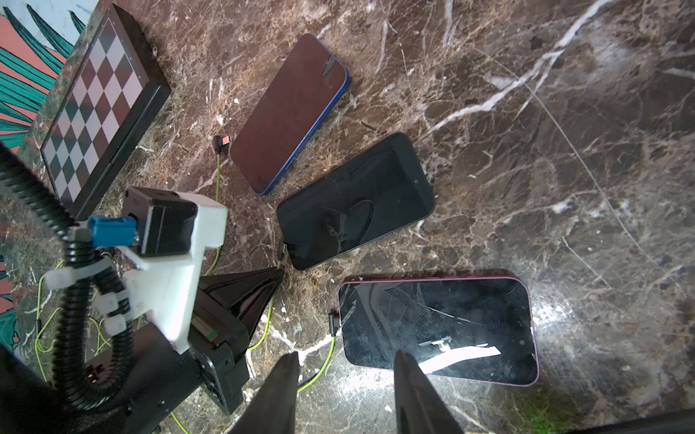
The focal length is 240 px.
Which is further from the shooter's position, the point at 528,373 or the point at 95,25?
the point at 95,25

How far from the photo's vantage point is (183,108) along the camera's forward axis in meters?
0.317

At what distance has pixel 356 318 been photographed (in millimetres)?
220

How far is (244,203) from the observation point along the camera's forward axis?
0.279m

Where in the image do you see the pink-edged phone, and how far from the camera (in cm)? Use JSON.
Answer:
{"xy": [451, 319], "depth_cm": 18.9}

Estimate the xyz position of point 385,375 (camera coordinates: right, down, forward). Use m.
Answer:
(0.037, 0.128, 0.218)

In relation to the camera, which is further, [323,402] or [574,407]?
[323,402]

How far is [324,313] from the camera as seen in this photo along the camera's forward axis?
0.242 metres

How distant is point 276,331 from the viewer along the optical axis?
0.264 m

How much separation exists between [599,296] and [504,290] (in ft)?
0.183

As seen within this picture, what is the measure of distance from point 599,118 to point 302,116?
22.5cm

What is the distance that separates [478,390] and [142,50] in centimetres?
52.0

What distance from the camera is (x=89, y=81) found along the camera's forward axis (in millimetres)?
350

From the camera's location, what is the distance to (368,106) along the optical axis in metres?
0.220

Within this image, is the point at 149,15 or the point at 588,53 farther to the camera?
the point at 149,15

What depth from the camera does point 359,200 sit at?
0.214 meters

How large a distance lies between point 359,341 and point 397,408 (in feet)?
0.455

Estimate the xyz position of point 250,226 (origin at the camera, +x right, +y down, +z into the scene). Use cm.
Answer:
(-10.7, 0.3, 27.6)
